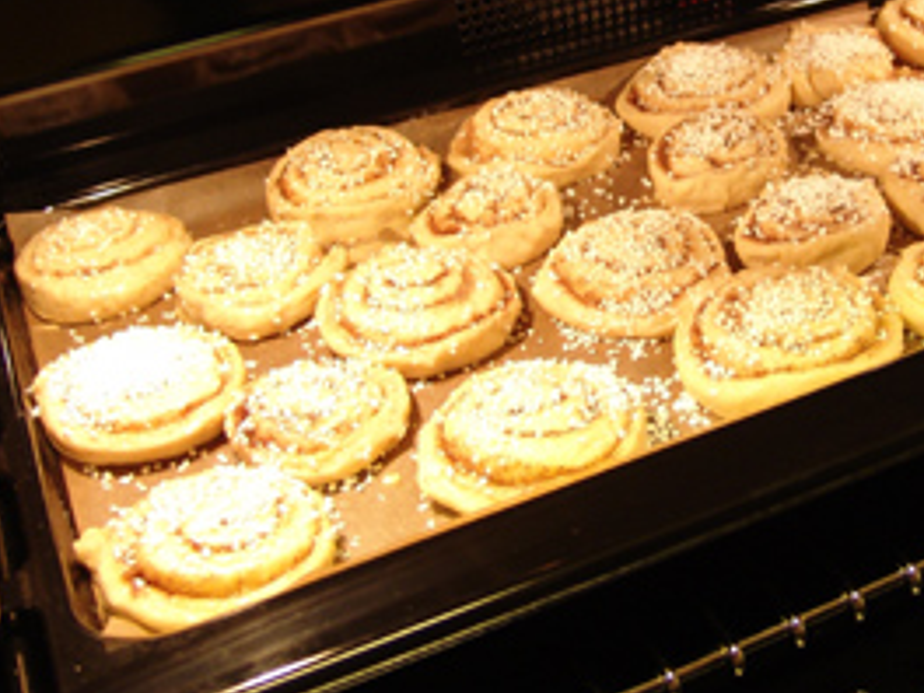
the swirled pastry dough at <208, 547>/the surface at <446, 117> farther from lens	the surface at <446, 117>
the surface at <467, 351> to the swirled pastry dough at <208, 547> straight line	13.2 centimetres
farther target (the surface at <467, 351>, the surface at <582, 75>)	the surface at <582, 75>
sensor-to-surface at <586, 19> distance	79.4 centimetres
